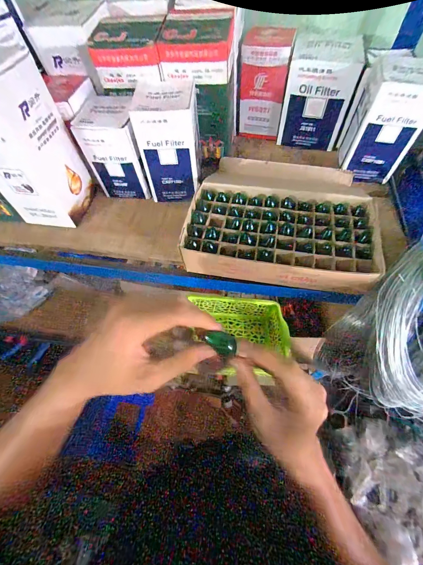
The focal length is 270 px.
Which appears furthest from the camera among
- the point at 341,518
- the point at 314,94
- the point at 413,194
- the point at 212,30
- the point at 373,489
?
the point at 373,489

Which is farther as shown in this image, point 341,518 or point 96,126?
point 96,126

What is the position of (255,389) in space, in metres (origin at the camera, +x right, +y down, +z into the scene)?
(0.044, 0.106, 0.264)

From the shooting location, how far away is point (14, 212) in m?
0.47

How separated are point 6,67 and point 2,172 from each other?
0.437ft

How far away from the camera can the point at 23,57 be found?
0.33 meters

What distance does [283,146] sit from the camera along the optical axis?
547 mm

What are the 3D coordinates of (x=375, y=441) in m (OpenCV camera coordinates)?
(0.692, 0.671, 1.116)

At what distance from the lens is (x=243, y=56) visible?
458 mm

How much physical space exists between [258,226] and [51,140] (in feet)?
1.07

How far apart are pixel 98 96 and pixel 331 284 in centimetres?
45.9

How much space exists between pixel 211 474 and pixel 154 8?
28.96 inches

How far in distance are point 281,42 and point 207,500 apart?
71.8cm

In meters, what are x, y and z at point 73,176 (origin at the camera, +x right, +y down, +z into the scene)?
(-0.229, -0.177, 0.445)

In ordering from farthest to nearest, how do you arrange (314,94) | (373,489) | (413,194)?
(373,489)
(413,194)
(314,94)

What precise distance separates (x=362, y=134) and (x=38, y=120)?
47.5 cm

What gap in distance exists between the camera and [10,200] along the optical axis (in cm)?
43.4

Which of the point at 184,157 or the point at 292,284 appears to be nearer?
the point at 292,284

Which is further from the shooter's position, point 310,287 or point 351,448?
point 351,448

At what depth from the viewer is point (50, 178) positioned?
403 millimetres

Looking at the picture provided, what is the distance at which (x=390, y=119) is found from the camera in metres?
0.39

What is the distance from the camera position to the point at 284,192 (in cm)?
40.9

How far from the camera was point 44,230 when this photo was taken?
1.591ft
